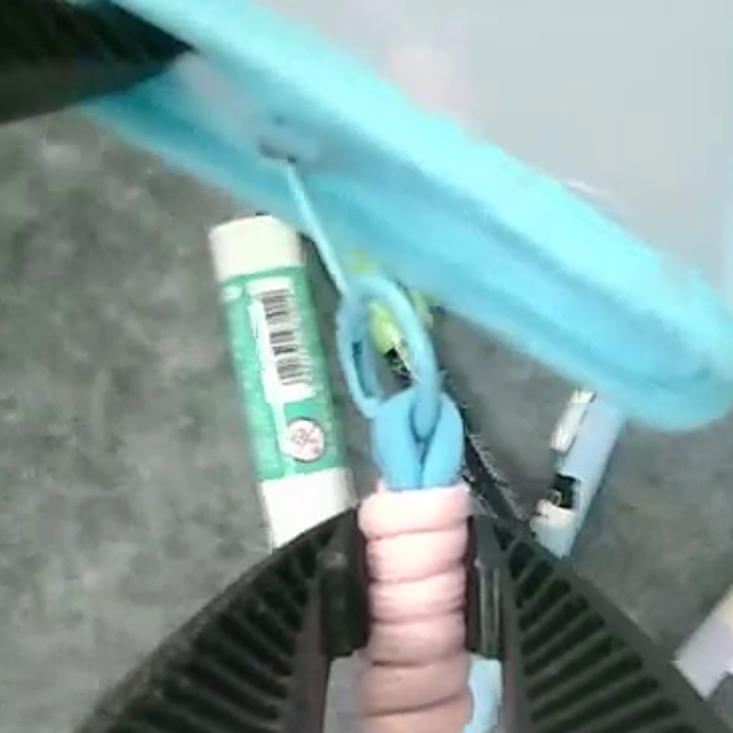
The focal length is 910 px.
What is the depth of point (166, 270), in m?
0.216
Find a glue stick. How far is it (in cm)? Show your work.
Location: (278, 373)
Edge pixels: (239, 387), (324, 370)
Size in the image = √((324 - 239)² + (387 - 370)²) = 87 px
Physical size ≈ 2.0 cm
Depth = focal length · physical size / size in the image = 910 · 2.0 / 87 = 20.9 cm
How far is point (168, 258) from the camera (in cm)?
21.6
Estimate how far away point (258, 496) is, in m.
0.219
